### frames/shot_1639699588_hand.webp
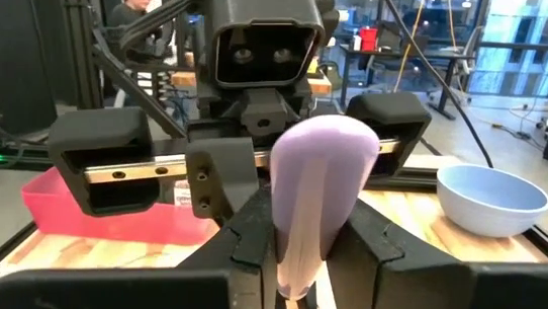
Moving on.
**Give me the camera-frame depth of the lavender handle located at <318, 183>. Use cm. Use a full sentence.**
The lavender handle located at <318, 183> is at a depth of 7.1 centimeters.

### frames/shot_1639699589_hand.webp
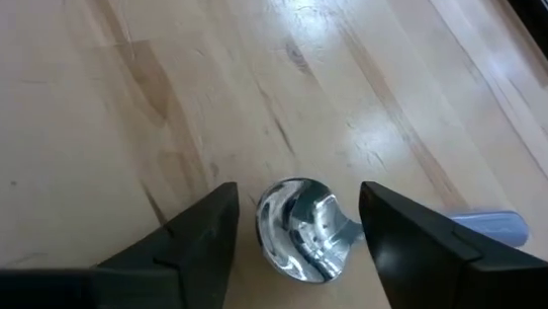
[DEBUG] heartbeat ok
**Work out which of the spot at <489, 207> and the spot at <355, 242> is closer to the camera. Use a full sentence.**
In the depth comparison of the spot at <489, 207> and the spot at <355, 242>, the closer one is the spot at <355, 242>.

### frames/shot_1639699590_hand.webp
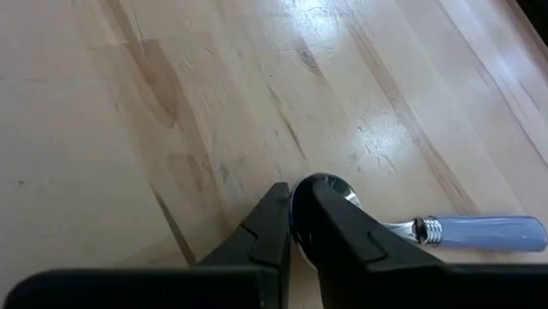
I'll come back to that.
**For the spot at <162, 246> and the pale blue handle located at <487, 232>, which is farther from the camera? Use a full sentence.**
Measured from the camera, the farther of the spot at <162, 246> and the pale blue handle located at <487, 232> is the pale blue handle located at <487, 232>.

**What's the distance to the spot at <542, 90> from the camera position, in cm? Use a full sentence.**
From the viewpoint of this photo, the spot at <542, 90> is 21.5 centimeters away.

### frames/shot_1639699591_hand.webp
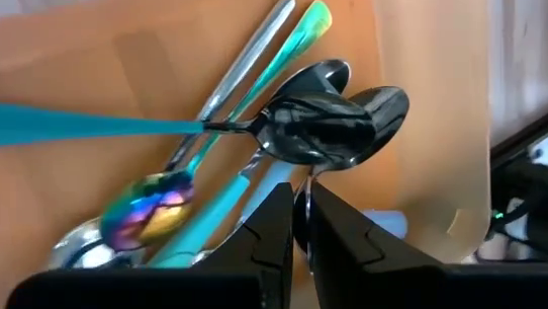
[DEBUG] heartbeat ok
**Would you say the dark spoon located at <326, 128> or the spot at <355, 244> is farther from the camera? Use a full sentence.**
Comparing the spot at <355, 244> and the dark spoon located at <326, 128>, the more distant object is the dark spoon located at <326, 128>.

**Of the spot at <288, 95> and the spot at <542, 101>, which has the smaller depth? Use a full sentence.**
Weighing the spot at <288, 95> against the spot at <542, 101> for camera distance, the nearer is the spot at <288, 95>.

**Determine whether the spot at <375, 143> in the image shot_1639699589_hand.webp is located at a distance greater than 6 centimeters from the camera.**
yes

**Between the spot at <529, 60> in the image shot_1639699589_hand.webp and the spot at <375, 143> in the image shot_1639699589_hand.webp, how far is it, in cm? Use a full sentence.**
Measured in 3D, the distance from the spot at <375, 143> in the image shot_1639699589_hand.webp to the spot at <529, 60> in the image shot_1639699589_hand.webp is 19.8 centimeters.

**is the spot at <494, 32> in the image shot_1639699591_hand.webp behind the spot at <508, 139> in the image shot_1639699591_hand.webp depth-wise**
no

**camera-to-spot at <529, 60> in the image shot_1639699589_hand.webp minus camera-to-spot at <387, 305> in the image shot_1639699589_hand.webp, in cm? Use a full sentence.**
The range offset of the spot at <529, 60> in the image shot_1639699589_hand.webp beyond the spot at <387, 305> in the image shot_1639699589_hand.webp is 13.1 centimeters.

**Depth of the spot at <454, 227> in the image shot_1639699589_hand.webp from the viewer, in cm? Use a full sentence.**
The spot at <454, 227> in the image shot_1639699589_hand.webp has a depth from the camera of 7.6 centimeters.

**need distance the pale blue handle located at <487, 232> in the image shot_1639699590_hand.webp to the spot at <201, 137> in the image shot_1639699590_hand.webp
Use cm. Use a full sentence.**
The real-world distance between the pale blue handle located at <487, 232> in the image shot_1639699590_hand.webp and the spot at <201, 137> in the image shot_1639699590_hand.webp is approximately 12.5 centimeters.

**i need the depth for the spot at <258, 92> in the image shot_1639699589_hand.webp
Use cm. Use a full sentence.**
The spot at <258, 92> in the image shot_1639699589_hand.webp sits 11.8 centimeters from the camera.

